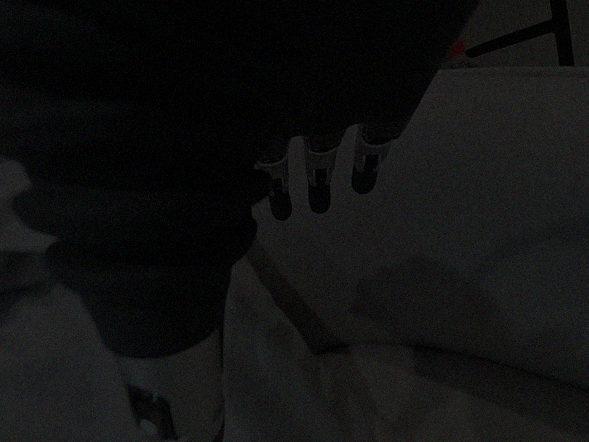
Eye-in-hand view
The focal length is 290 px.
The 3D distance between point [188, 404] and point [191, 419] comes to 0.005 m.
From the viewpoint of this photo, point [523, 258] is 0.195 m away.
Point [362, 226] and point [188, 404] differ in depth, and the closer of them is point [188, 404].
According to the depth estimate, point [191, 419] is 0.064 m from the camera.
